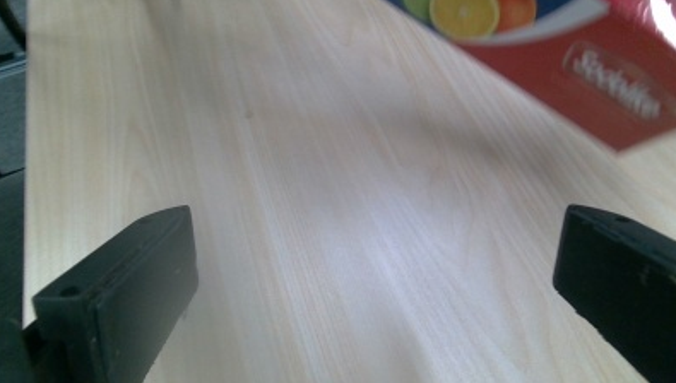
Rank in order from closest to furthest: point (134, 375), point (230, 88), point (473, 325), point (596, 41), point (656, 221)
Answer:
1. point (134, 375)
2. point (596, 41)
3. point (473, 325)
4. point (656, 221)
5. point (230, 88)

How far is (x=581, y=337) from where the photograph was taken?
0.612ft

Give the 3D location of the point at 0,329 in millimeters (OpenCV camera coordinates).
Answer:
(-43, 18, 48)

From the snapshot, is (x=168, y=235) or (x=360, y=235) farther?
(x=360, y=235)

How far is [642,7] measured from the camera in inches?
5.92

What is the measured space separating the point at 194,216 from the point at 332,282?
93 mm

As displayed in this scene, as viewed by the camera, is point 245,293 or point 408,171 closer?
point 245,293

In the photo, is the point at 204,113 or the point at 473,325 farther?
the point at 204,113

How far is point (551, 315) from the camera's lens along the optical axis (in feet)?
0.630

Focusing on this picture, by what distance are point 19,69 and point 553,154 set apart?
149.7 cm

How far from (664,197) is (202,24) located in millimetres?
343

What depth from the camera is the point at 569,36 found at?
165 millimetres

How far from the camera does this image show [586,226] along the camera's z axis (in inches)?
3.24

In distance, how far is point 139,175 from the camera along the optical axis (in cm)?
23.9

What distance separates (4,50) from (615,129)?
1618 millimetres

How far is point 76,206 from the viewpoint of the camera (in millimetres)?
231

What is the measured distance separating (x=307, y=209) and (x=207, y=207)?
0.061 m

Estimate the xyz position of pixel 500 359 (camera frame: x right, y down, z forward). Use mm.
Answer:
(81, 84, 183)

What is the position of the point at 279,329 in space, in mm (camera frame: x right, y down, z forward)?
(-30, 72, 194)

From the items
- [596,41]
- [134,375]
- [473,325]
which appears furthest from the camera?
[473,325]

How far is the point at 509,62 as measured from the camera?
187 millimetres

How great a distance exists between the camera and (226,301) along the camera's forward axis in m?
0.201

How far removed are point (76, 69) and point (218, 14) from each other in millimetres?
116
